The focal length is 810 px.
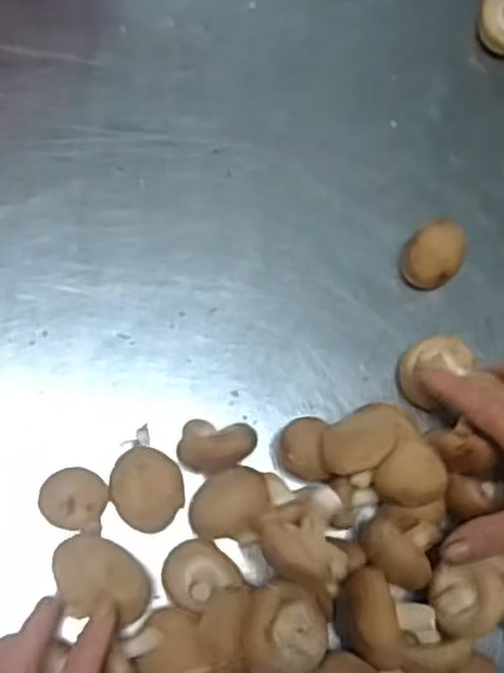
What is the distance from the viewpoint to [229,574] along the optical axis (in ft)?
1.524

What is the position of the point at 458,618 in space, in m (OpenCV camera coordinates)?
(0.116, 0.158, 0.432)

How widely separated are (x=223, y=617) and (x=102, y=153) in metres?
0.299

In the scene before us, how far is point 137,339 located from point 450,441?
202 mm

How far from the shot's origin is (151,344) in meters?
0.512

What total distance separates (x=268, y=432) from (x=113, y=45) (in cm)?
26.7

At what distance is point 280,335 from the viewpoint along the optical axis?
52.2 centimetres

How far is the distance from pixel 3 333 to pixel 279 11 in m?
0.278

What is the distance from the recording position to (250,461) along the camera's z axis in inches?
19.38

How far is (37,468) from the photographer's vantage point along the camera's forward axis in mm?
486

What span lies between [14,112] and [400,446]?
31.8 cm

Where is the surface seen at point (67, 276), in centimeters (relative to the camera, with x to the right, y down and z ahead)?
(-11.4, -3.5, 51.4)

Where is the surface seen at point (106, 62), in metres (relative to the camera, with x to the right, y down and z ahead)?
(-0.092, -0.171, 0.550)

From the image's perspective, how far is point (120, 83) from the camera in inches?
21.53

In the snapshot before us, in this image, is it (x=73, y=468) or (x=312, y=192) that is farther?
(x=312, y=192)

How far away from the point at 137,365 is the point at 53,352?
2.03 inches

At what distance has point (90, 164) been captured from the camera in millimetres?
533

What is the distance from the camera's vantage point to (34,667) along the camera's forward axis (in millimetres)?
400

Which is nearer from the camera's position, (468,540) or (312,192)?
(468,540)

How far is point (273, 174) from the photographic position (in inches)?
21.42
